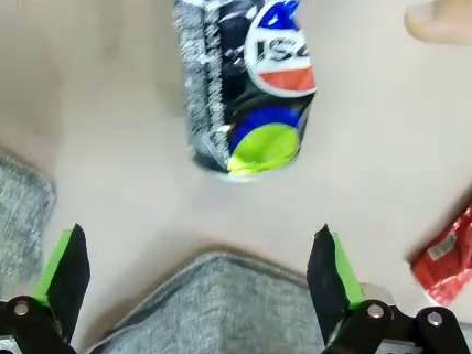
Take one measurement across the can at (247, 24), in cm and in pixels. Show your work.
Actual span ≈ 4.3 cm
Edges: (174, 27), (298, 22)
Apparent span = √((298 - 174)² + (27 - 22)²) = 124 px
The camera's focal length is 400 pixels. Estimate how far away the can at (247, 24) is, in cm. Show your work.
Distance from the camera = focal length · actual span / apparent span = 400 · 4.3 / 124 = 13.9 cm
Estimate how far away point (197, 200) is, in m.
0.23
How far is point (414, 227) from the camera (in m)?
0.26
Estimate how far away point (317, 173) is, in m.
0.22
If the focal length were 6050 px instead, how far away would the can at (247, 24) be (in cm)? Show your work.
Distance from the camera = focal length · actual span / apparent span = 6050 · 4.3 / 124 = 209.8 cm
